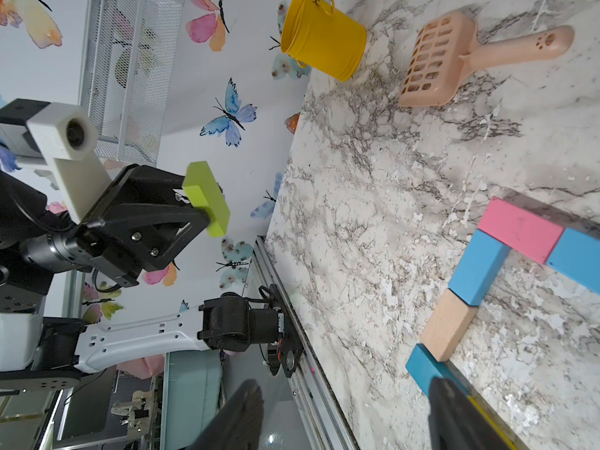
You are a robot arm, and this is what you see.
Looking down the gripper's axis, the fingertips are behind the tan block seen at (451, 316) by 14.7 cm.
The gap between the jaw tips and the yellow block seen at (202, 190) is about 18.6 cm.
The Euclidean distance from the gripper fingertips to the light blue block seen at (422, 366) is 22.3 cm.
Aligning the TCP with the tan block seen at (451, 316) requires a shift to the right.
